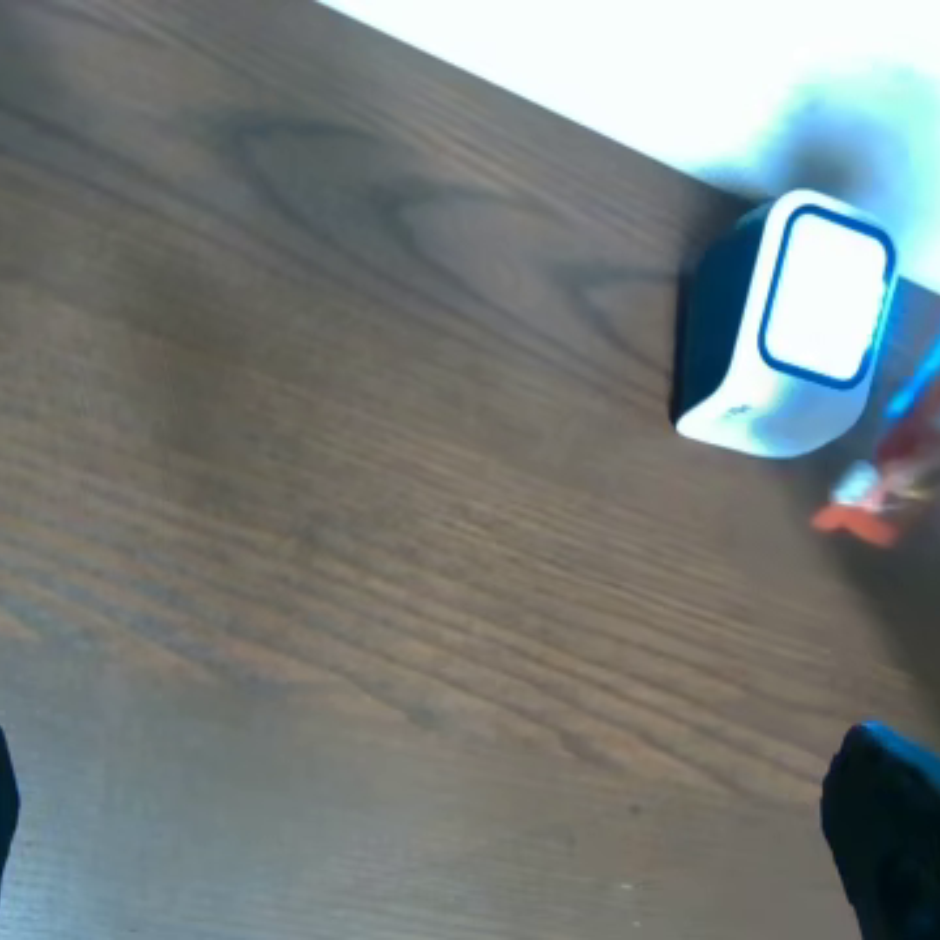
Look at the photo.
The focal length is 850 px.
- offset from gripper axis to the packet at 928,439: 0.211 m right / 0.069 m down.
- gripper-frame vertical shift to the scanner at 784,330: 0.051 m down.
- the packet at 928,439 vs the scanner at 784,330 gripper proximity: The packet.
